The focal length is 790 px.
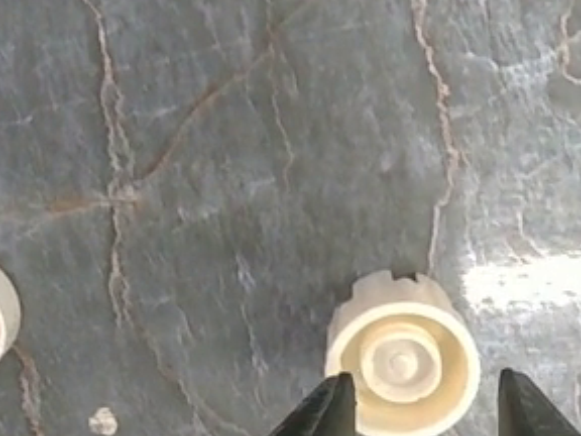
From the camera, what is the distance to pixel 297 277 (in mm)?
186

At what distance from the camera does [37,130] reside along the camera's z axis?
182mm

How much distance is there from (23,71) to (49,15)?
13mm

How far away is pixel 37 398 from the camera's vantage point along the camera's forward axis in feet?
0.648

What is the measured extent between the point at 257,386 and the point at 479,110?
8.4 centimetres

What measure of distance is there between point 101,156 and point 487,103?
0.277ft

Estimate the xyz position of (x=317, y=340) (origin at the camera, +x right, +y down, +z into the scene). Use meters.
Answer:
(0.007, 0.029, 0.190)

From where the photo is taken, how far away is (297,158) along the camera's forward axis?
0.589 ft

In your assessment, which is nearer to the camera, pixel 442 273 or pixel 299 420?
pixel 299 420

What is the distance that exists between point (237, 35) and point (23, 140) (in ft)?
0.167

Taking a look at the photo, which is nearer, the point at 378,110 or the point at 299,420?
the point at 299,420

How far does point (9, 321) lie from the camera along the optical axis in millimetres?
186

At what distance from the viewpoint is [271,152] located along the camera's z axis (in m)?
0.180

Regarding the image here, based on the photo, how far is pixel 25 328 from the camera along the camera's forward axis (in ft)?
0.634

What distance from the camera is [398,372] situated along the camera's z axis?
0.169m

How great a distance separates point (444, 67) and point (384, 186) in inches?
1.15

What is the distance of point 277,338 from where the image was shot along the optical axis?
0.190 meters

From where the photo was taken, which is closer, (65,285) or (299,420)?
(299,420)

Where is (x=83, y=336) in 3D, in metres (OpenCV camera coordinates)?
(-0.047, 0.028, 0.193)

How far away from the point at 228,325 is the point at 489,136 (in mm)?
75

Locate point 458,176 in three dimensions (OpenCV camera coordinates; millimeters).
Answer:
(38, -9, 178)
